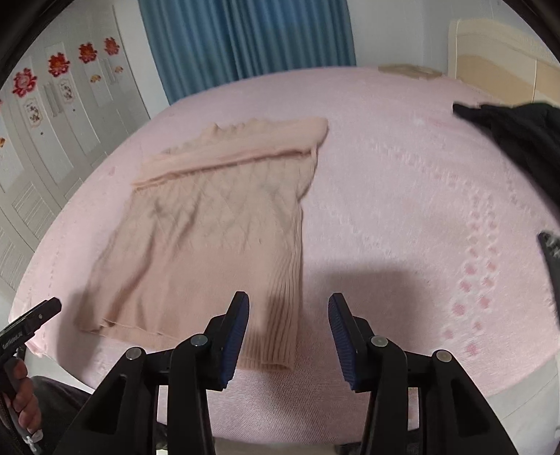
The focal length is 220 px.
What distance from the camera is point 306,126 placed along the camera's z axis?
0.393 metres

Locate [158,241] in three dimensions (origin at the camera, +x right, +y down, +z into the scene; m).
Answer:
(-0.158, 0.016, 0.263)

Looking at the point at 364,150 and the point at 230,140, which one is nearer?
the point at 364,150

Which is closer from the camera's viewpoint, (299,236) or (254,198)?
(299,236)

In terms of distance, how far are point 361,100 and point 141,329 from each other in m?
0.718

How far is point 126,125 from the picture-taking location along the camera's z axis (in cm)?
174.1

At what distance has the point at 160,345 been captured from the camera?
0.166 meters

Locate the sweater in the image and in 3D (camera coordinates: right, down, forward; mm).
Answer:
(218, 230), at (-71, 3, 252)

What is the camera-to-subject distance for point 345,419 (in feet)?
0.352

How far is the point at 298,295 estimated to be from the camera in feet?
0.611

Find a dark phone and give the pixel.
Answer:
(556, 277)

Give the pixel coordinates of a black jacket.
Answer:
(531,139)

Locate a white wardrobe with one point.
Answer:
(46, 113)

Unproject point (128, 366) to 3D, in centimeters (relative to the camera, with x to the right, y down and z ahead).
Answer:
(-5.5, 4.8, 5.5)

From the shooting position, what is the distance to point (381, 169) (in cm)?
29.9

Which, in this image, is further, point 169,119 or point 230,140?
point 169,119

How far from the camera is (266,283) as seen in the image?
7.87 inches

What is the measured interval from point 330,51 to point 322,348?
2.246 metres

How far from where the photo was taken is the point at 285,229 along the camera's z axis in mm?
244

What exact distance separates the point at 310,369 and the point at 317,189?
0.215 m

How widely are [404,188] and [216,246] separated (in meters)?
0.246
